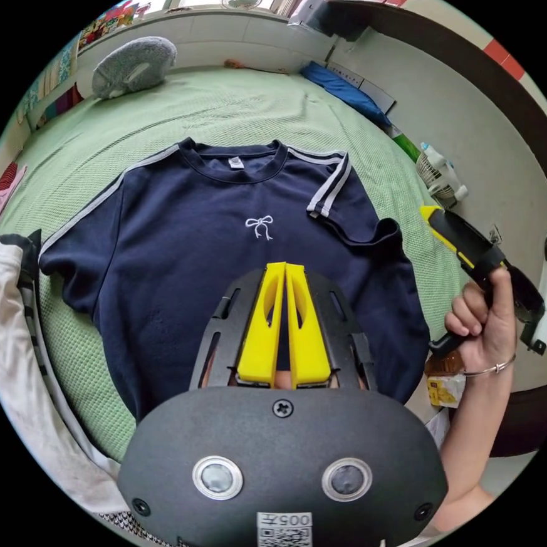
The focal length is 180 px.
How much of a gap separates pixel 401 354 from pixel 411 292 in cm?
11.1

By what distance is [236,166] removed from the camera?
10.72 inches

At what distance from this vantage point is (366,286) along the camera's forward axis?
0.258 meters

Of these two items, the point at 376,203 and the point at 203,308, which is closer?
the point at 203,308

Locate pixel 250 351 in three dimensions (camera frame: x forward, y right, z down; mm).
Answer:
(71, -10, 33)

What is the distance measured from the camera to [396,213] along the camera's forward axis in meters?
0.361

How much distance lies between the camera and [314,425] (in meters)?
0.041

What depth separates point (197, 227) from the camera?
228 millimetres

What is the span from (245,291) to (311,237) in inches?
7.46

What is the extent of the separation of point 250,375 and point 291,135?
48.7 centimetres

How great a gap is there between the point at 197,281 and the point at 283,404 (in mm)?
191

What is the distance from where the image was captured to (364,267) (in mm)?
264

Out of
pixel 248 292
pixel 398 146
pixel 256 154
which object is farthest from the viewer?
pixel 398 146

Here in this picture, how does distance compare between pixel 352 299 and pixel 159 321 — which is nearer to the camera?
pixel 159 321

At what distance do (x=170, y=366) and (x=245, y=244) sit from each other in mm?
181

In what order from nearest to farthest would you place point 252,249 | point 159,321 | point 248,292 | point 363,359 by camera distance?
1. point 363,359
2. point 248,292
3. point 159,321
4. point 252,249

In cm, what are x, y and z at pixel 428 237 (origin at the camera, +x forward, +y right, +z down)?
(38.2, 45.0, -10.7)

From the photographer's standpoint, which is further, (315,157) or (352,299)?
(315,157)

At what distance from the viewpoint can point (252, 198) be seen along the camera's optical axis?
0.850 feet

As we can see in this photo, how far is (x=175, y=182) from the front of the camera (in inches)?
9.09

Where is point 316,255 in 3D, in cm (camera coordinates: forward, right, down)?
(25.3, 6.3, -2.7)

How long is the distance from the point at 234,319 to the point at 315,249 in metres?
0.200

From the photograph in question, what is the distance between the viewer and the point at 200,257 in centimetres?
21.8
